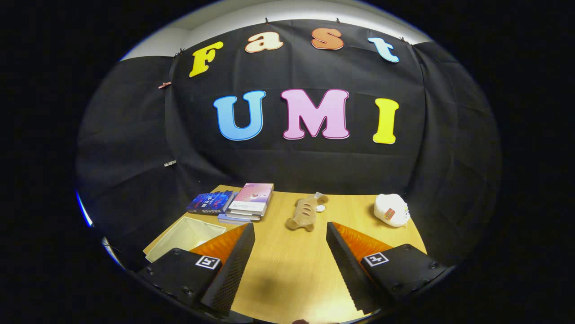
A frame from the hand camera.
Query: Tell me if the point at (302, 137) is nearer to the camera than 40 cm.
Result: No.
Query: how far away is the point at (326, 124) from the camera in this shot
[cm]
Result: 71.7 cm.
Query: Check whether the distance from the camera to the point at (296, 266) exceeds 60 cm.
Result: No.
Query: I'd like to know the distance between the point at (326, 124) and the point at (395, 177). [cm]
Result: 58.2 cm.
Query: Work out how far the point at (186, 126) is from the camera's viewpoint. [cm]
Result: 83.4 cm.
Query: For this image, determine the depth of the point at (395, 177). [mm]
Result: 775 mm.
